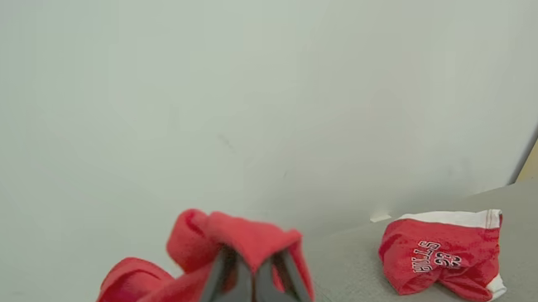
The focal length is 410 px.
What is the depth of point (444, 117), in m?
1.11
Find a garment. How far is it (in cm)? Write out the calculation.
Location: (439, 246)
Opposite edges: (382, 260), (498, 255)
Apparent span = √((498 − 382)² + (260 − 255)²) = 116 px
Real span ≈ 15.1 cm
Distance from the camera = focal length × real span ÷ apparent span = 410 × 15.1 ÷ 116 = 53.4 cm
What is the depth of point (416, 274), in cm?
54.2
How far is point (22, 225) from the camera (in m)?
0.60
